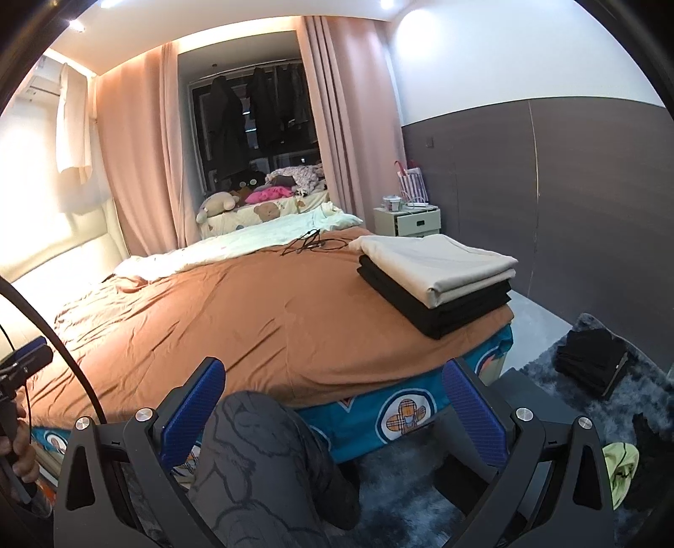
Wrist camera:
How far is the black layers at x=444, y=320 located from pixel x=402, y=96? No need to be exact. around 86 inches
How far is pixel x=418, y=65 located from pixel x=297, y=370? No need to be exact. around 89 inches
How far is pixel x=330, y=392 located from pixel x=454, y=173? No need to be exact. around 70 inches
How far is pixel x=396, y=79 located from pixel x=265, y=339? No need to be exact. around 95 inches
Taking 28 inches as the threshold, is pixel x=418, y=65 beyond it from the camera? yes
Let me know the depth of the black layers at x=444, y=320. No need to be exact. around 20 inches
